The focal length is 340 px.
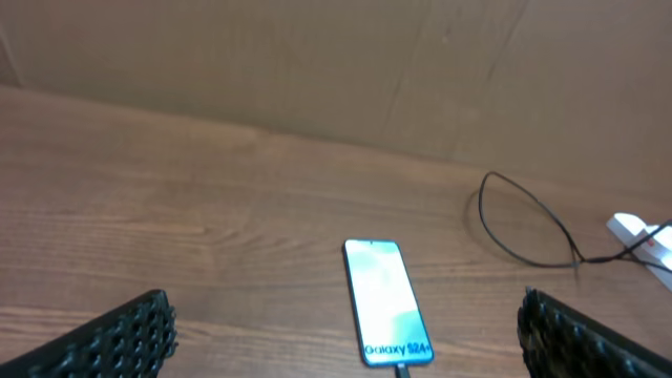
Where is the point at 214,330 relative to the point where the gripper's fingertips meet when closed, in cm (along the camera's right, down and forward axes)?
(-11.6, 10.0, 22.9)

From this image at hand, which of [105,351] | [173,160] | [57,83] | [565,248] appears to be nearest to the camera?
[105,351]

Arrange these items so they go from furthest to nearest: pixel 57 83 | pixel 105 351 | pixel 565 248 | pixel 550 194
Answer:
pixel 550 194
pixel 57 83
pixel 565 248
pixel 105 351

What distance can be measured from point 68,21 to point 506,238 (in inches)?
29.83

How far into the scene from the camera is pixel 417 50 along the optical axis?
0.548 meters

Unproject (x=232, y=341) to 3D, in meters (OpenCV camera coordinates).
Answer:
(-0.098, 0.143, 0.319)

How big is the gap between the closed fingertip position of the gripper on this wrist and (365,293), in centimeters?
30.4

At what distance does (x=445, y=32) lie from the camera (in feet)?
1.738

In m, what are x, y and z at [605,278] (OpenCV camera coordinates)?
(0.402, 0.133, 0.506)

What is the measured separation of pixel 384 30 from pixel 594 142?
1.557 ft

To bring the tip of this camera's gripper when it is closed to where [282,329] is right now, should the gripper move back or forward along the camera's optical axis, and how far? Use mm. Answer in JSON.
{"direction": "forward", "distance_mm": 244}

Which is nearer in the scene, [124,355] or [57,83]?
[124,355]

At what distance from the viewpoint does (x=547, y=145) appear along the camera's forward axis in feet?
2.178

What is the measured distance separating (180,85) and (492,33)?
20.53 inches

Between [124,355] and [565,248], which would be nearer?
[124,355]

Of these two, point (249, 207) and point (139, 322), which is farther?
point (249, 207)

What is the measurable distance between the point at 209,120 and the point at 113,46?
181 millimetres

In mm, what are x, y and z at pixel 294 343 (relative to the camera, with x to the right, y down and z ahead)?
(-41, 150, 331)

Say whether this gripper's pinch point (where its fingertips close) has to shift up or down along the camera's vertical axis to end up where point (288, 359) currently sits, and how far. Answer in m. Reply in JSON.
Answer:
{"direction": "down", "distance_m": 0.125}

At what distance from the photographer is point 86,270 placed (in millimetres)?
342

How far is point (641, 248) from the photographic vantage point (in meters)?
0.548

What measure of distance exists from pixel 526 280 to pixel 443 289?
13.4 centimetres

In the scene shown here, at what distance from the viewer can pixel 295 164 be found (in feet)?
1.836

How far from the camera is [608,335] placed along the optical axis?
7.2 centimetres

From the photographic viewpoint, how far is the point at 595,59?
55.9cm

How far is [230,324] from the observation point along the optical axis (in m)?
0.331

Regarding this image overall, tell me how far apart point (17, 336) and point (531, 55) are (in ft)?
2.400
